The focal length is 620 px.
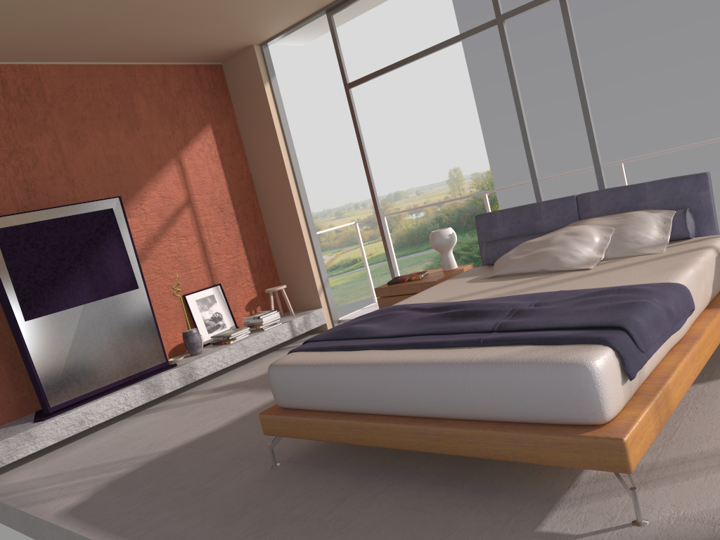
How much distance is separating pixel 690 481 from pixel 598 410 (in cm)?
49

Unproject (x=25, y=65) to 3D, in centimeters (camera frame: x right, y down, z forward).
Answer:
(-289, -177, 539)

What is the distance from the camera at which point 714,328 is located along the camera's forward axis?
3000 mm

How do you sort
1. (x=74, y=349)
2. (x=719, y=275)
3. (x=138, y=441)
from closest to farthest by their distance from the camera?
(x=719, y=275), (x=138, y=441), (x=74, y=349)

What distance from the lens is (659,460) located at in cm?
247

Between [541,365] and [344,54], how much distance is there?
22.8 meters

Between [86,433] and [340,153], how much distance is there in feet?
63.8

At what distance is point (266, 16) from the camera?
5.79 meters

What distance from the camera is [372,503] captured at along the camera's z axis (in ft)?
8.89

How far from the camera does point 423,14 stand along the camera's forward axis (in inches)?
936

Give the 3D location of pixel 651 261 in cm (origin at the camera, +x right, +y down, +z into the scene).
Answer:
(161, -4, 344)

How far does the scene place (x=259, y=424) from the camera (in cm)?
421

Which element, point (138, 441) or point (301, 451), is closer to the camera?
point (301, 451)

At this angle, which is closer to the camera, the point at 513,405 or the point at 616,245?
the point at 513,405

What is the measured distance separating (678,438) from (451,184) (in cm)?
2225

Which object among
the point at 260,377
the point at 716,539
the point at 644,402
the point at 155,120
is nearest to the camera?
the point at 716,539

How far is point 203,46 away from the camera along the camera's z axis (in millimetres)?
6183

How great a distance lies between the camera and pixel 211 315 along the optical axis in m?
6.40

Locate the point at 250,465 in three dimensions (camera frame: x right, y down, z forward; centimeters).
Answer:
(-62, 110, 352)

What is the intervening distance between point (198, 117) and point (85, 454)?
3.64 metres

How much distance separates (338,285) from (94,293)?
61.9ft

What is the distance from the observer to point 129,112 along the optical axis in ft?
19.8

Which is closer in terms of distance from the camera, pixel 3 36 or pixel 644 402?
pixel 644 402
